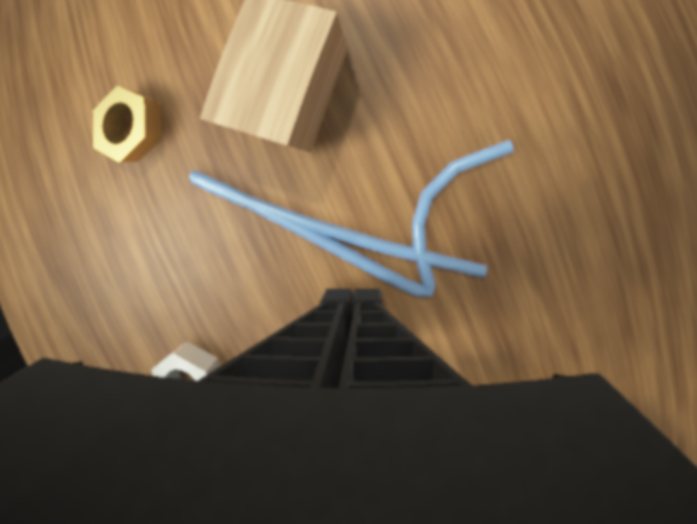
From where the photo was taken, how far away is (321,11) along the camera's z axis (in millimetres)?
101

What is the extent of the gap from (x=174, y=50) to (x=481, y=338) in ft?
0.548

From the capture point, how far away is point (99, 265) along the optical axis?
16.2 cm

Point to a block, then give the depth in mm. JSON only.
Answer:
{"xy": [278, 70], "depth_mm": 105}

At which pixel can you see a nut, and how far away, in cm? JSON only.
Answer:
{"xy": [113, 122], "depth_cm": 14.3}

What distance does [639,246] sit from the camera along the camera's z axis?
0.138 meters

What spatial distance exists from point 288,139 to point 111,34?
4.51 inches

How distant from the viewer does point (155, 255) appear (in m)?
0.158

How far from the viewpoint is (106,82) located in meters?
0.146

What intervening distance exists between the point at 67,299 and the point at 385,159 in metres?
0.162

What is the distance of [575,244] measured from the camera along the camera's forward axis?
14.1 centimetres

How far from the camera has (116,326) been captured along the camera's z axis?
167 millimetres

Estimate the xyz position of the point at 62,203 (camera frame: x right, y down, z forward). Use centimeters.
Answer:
(-13.3, -2.4, 15.9)

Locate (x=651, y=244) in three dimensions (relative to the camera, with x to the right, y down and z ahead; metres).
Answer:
(0.124, -0.005, 0.137)

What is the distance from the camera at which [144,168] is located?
5.96 inches
